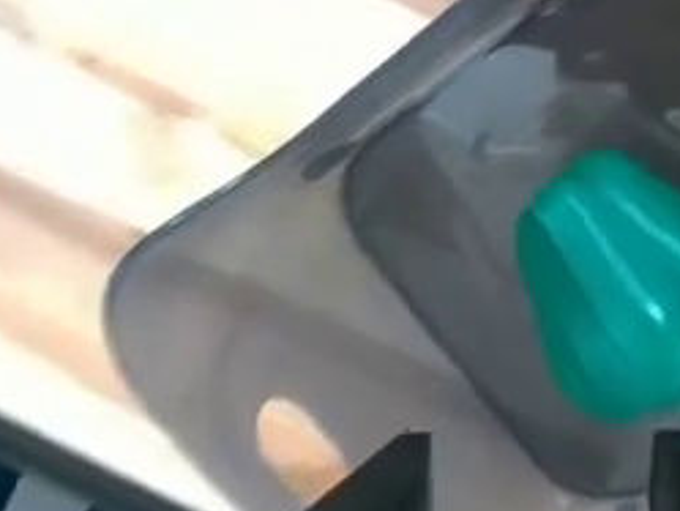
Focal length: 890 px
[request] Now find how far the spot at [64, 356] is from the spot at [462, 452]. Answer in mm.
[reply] approx 133 mm
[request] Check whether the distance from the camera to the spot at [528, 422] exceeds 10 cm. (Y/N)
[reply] Y
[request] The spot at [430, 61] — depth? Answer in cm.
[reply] 21.3 cm from the camera.
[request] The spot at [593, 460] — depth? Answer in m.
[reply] Maybe 0.237 m.
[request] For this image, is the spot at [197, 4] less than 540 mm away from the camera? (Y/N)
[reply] Y
